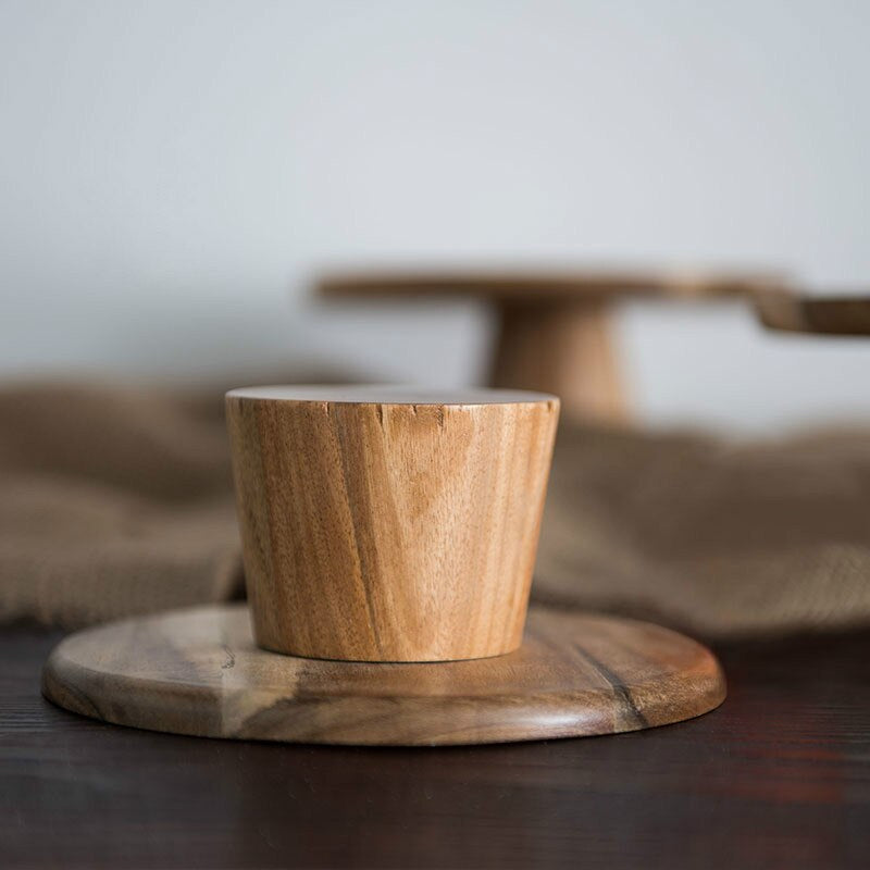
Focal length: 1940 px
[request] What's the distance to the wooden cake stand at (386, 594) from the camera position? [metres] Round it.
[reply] 0.60 meters
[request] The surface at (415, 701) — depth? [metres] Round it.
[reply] 0.57 meters
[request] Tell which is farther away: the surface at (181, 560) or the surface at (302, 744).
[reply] the surface at (181, 560)
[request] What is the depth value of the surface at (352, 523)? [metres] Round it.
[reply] 0.60 meters
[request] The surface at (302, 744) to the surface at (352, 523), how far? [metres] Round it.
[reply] 0.07 meters
